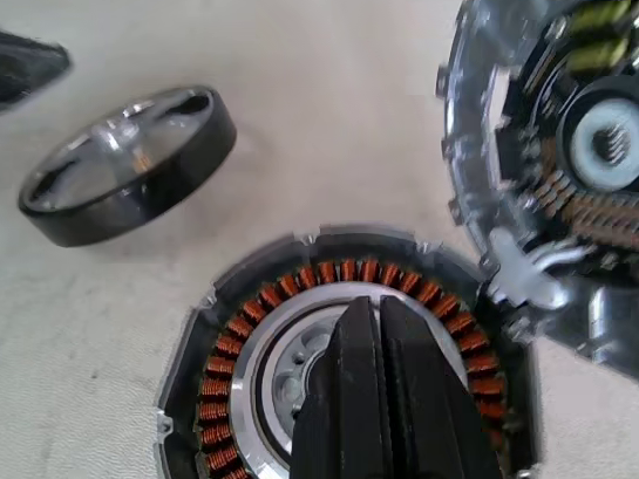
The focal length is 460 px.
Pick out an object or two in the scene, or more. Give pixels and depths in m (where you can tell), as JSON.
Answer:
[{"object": "lid", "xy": [587, 163], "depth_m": 0.087}, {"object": "rotor", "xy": [129, 165]}]

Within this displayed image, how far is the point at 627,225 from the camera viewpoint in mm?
81

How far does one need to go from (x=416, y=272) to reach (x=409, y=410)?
0.227 feet

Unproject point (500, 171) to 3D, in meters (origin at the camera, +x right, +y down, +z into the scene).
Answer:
(0.042, -0.016, 0.107)

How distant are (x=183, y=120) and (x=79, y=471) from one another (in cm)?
12.0

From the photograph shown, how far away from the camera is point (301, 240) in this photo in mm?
134

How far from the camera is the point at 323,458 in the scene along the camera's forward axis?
6.2 cm

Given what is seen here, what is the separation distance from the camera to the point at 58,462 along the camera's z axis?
0.131 metres

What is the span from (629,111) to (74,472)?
15.9cm

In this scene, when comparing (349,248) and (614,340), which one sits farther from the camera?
(349,248)

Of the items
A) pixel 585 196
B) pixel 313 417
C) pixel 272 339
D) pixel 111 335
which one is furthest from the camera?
pixel 111 335

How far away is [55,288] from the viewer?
6.68 inches

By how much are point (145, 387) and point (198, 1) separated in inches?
11.36

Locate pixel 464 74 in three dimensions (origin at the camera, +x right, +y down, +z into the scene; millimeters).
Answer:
(34, -39, 107)

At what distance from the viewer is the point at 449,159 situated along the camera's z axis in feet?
0.389

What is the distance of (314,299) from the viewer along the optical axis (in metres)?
0.126

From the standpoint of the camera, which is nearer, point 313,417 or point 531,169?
point 313,417

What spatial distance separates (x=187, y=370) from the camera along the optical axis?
0.115m
